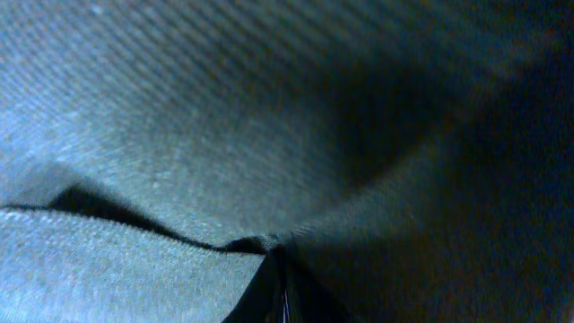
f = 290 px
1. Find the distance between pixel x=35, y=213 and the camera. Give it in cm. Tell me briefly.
About 12.3 centimeters.
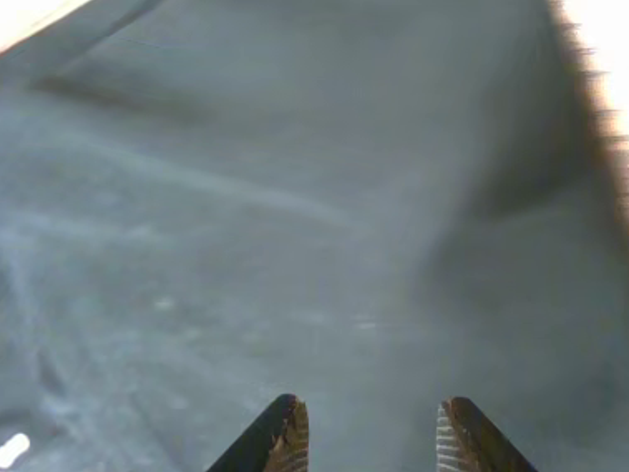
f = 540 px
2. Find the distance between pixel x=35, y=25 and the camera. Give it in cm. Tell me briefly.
About 21.7 centimeters.
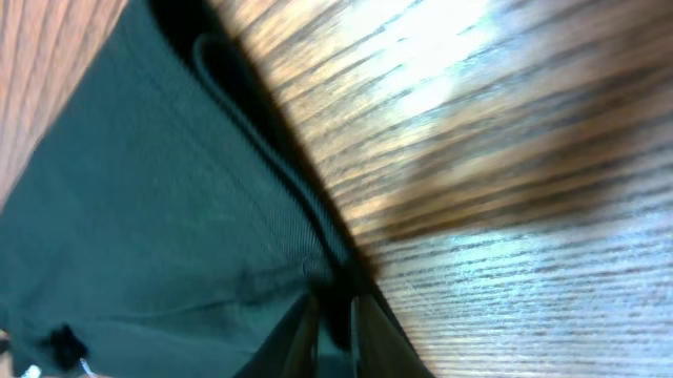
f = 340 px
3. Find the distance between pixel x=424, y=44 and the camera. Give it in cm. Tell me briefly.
About 7.5 centimeters.
